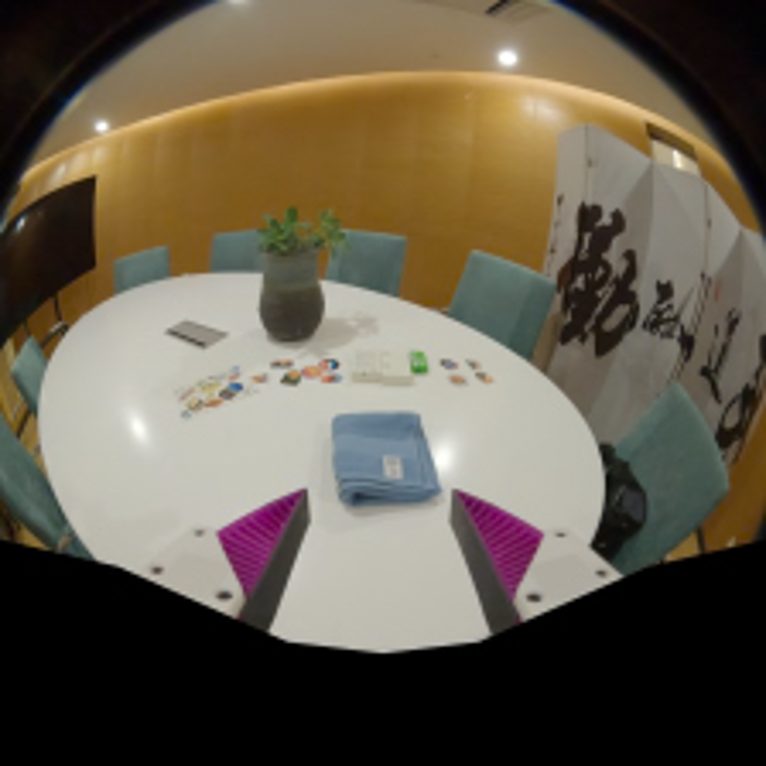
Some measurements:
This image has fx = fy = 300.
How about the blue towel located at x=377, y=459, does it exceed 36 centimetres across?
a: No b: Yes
a: No
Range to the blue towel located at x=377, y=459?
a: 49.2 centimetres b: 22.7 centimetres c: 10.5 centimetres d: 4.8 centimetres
a: 49.2 centimetres
